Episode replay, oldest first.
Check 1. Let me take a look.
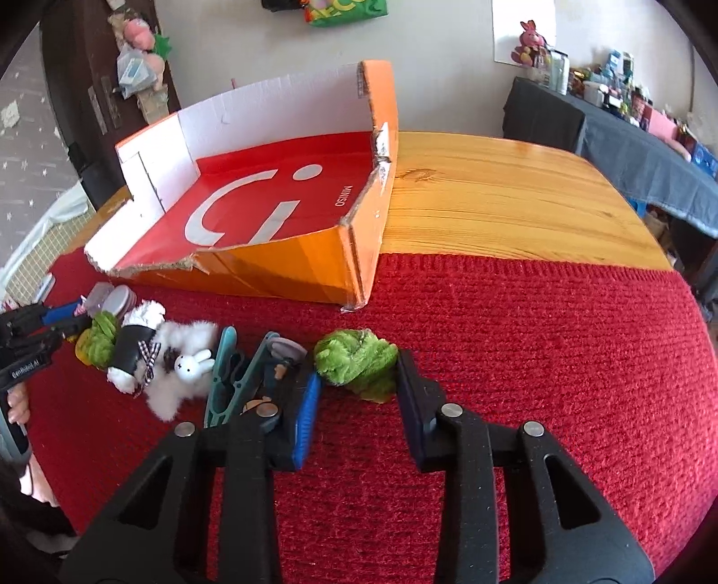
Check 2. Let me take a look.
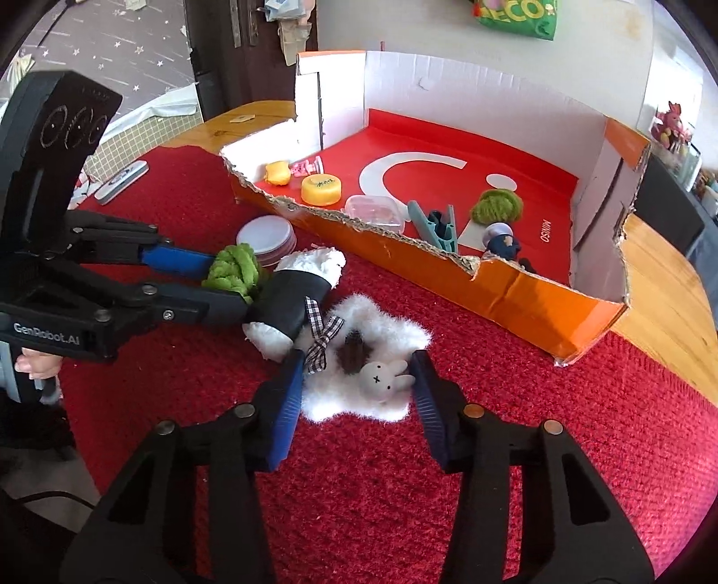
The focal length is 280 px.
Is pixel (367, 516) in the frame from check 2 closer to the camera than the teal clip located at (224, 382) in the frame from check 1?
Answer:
Yes
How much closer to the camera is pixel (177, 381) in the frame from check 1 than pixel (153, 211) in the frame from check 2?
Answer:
8.4 centimeters
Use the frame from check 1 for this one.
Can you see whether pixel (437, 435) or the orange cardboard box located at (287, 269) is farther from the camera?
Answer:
The orange cardboard box located at (287, 269)
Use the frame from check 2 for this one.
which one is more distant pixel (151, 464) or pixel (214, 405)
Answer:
Pixel (214, 405)
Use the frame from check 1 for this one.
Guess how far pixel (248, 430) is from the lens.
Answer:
6.7 centimeters
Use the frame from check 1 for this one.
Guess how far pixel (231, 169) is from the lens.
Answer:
31.8 centimeters
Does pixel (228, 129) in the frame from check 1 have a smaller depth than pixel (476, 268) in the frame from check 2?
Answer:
No
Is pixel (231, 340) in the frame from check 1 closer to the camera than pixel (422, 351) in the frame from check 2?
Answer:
No
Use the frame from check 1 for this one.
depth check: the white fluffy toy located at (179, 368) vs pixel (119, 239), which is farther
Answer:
Pixel (119, 239)
